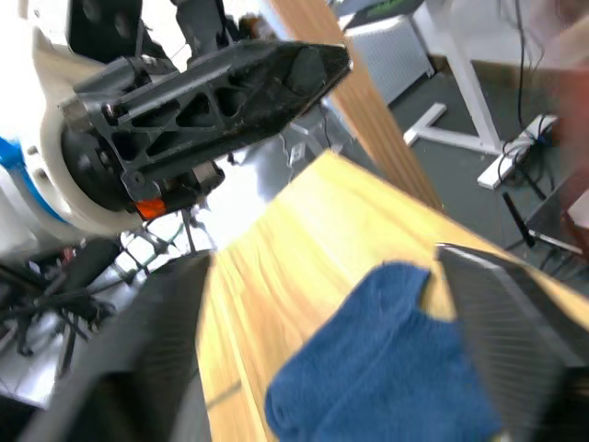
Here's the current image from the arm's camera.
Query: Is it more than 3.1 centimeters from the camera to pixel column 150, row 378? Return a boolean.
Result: True
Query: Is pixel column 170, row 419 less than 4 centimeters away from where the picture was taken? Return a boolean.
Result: False
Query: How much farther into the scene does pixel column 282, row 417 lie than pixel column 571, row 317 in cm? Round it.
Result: 22
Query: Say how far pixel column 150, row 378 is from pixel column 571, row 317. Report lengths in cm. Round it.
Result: 8
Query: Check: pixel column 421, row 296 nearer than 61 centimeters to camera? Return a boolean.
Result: True
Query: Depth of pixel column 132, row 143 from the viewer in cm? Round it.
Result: 12
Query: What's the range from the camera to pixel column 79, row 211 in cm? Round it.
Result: 14
